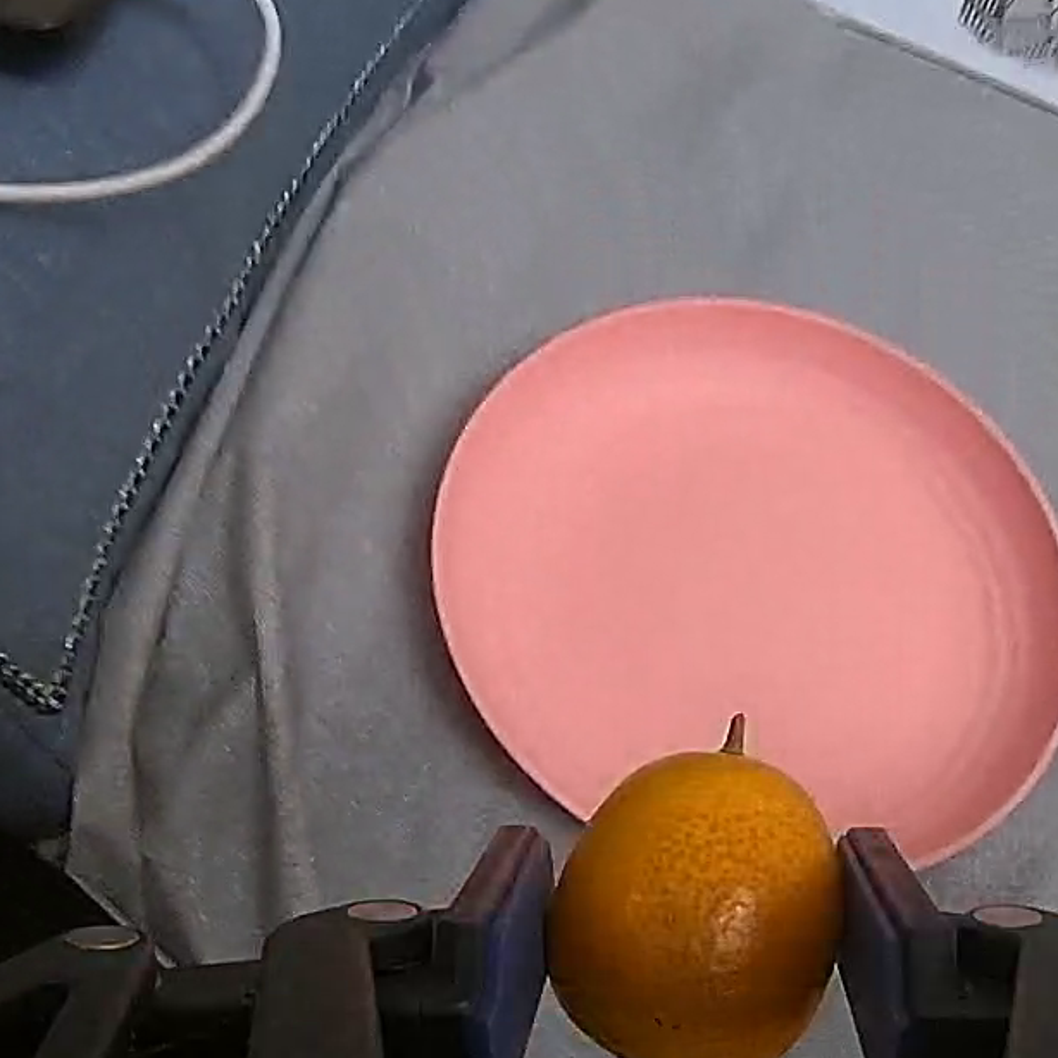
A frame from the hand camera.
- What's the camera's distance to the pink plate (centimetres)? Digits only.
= 39.0
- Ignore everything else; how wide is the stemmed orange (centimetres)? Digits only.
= 3.7
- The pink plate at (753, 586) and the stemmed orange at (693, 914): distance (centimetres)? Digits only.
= 26.1
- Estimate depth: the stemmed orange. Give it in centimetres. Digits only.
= 13.1
